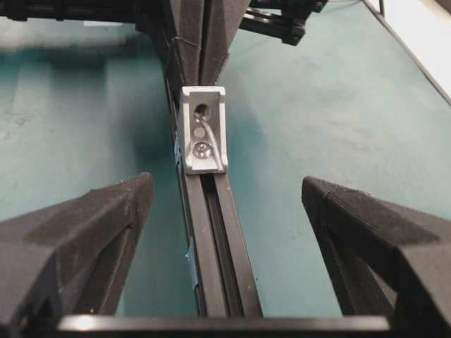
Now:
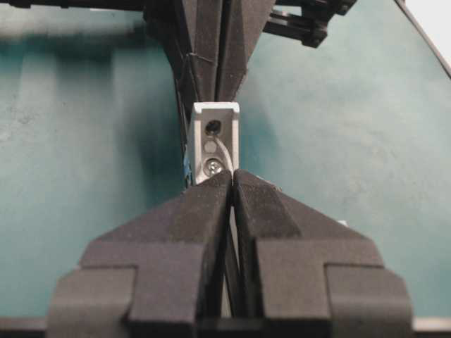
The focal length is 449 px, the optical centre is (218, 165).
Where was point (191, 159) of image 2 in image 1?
[180, 142]
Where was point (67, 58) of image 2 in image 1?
[61, 66]
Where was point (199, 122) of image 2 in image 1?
[187, 104]
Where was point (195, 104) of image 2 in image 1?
[183, 88]
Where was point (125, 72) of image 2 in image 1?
[117, 78]
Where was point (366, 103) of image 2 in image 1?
[349, 104]
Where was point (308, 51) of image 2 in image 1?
[292, 59]
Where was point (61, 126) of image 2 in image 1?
[56, 126]
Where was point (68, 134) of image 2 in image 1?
[62, 134]
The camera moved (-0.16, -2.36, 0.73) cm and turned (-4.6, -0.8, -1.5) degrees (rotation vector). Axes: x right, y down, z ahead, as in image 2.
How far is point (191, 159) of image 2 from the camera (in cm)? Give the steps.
In image 1: (180, 142)
Lens distortion: small
Corrected for the turn = (180, 142) rotated by (4.6, 0.8, 1.5) degrees = (187, 105)
Shift in y = 105 − 159 = -54 px
Pixels from centre = 105 − 165 = -60 px
Depth = (focal length × move down − pixels from centre × move ahead) ÷ shift = (449 × (-2.36) − (-60) × 0.73) ÷ (-54) = (-1059.64 − (-43.8)) ÷ (-54) = -1015.84 ÷ (-54) = 18.8 cm
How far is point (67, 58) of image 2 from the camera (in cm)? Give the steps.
In image 1: (61, 66)
Lens distortion: small
Corrected for the turn = (61, 66) rotated by (4.6, 0.8, 1.5) degrees = (68, 24)
Shift in y = 24 − 58 = -34 px
Pixels from centre = 24 − 165 = -141 px
Depth = (focal length × move down − pixels from centre × move ahead) ÷ shift = (449 × (-2.36) − (-141) × 0.73) ÷ (-34) = (-1059.64 − (-102.93)) ÷ (-34) = -956.71 ÷ (-34) = 28.1 cm
